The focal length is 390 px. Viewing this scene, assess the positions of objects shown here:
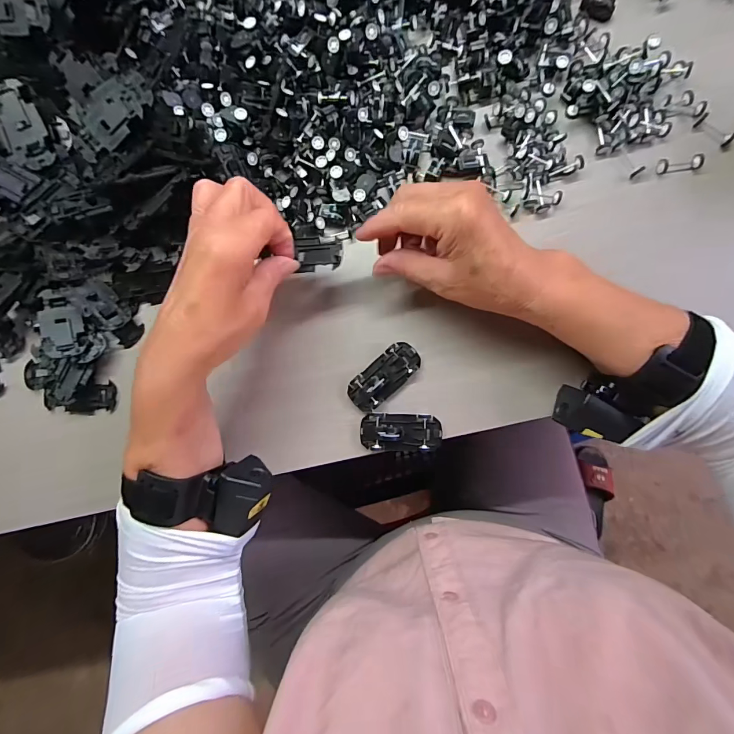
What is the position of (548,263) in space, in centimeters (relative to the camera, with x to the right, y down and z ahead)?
(12.0, -6.9, 25.9)

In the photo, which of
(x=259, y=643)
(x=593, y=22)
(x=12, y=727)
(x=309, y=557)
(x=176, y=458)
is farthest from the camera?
(x=12, y=727)

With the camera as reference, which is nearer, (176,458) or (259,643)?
(176,458)

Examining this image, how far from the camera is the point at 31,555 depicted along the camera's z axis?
3.505ft

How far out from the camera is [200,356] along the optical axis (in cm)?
23.3

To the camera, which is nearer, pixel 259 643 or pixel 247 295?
pixel 247 295

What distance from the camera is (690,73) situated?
309 mm

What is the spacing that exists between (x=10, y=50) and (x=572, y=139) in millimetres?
443

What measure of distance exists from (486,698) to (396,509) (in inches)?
32.93

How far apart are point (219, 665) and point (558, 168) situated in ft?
1.476

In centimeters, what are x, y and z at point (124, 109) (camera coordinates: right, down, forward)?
(-19.3, -20.5, 31.1)

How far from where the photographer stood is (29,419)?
34.6cm

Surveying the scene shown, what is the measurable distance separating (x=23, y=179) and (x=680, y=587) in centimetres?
137.3

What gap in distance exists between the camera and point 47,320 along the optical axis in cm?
32.2

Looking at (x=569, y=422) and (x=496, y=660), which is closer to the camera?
(x=496, y=660)

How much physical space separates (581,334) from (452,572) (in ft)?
0.686

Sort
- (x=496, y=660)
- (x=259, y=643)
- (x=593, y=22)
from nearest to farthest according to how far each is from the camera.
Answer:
(x=496, y=660)
(x=593, y=22)
(x=259, y=643)

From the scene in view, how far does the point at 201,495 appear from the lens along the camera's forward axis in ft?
0.908

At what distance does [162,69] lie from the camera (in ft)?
1.028

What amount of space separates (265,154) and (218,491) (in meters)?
0.259

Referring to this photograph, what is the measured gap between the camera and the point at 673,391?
0.816ft

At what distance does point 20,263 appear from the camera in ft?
1.036

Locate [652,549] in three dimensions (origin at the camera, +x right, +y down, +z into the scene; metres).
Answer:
(0.717, 0.457, 0.979)
